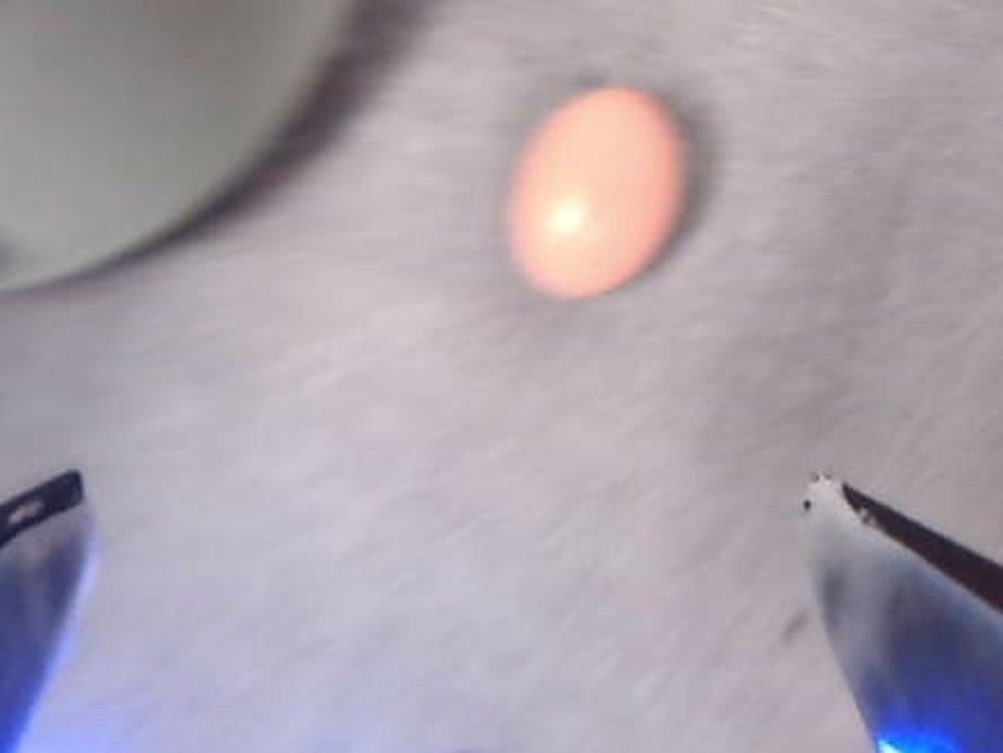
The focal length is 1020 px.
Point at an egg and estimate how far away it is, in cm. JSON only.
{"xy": [594, 208], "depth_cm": 27.4}
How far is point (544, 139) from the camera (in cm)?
28.7
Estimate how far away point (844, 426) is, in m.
0.276
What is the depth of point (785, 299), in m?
0.288
